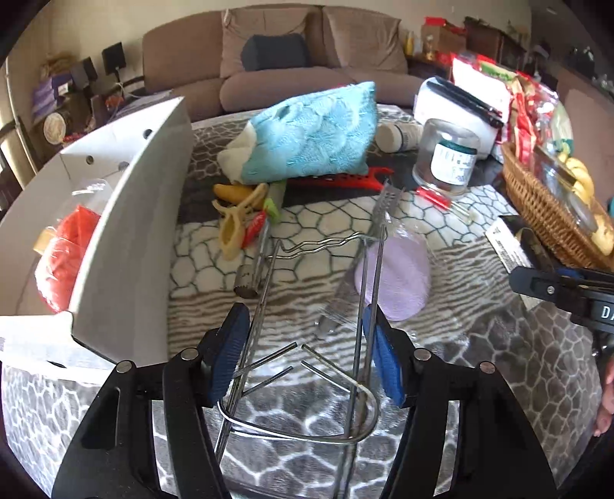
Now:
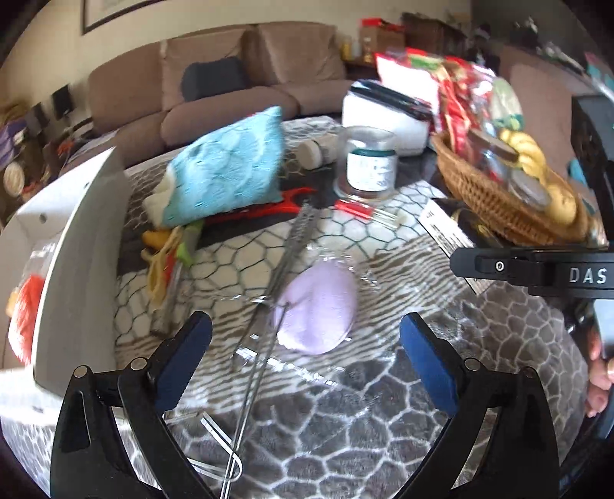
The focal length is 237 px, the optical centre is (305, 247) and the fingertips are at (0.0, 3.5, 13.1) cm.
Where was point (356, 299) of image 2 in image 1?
[436, 282]
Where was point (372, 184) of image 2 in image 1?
[452, 177]
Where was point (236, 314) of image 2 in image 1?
[323, 279]
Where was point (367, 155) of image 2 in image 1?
[453, 149]
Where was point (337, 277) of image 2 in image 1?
[420, 258]
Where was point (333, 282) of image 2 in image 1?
[417, 262]
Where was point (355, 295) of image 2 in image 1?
[435, 278]
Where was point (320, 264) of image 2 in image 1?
[404, 242]
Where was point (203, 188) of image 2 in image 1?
[296, 148]
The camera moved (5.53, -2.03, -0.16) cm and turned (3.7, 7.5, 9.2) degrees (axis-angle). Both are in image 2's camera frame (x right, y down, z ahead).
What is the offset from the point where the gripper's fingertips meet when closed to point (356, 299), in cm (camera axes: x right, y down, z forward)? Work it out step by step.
In image 1: (436, 282)
Lens distortion: too large to triangulate
Depth ≈ 19.4 cm
Right of the camera ≈ 4.3 cm
Down from the camera ≈ 4.4 cm
From the fingertips = (right, down, depth) - fingertips = (4.3, 4.4, 19.4) - (0.0, 3.5, 13.1) = (4.3, 0.9, 6.3) cm
Between the fingers? no
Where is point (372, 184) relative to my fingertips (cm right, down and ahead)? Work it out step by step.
In image 1: (452, 177)
Lens distortion: too large to triangulate
Depth ≈ 28.4 cm
Right of the camera ≈ 8.5 cm
Down from the camera ≈ -8.0 cm
From the fingertips = (right, down, depth) - fingertips = (8.5, -8.0, 28.4) - (0.0, 3.5, 13.1) = (8.5, -11.5, 15.3) cm
Between the fingers? no
